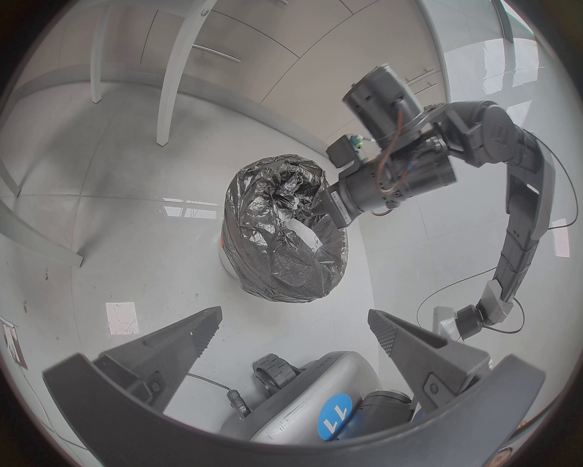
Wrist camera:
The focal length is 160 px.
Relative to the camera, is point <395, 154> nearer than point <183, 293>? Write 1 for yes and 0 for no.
1

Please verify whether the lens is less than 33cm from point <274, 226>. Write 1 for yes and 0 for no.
1

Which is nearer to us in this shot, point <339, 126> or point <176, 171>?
point <176, 171>

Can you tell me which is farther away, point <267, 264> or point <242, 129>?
point <242, 129>

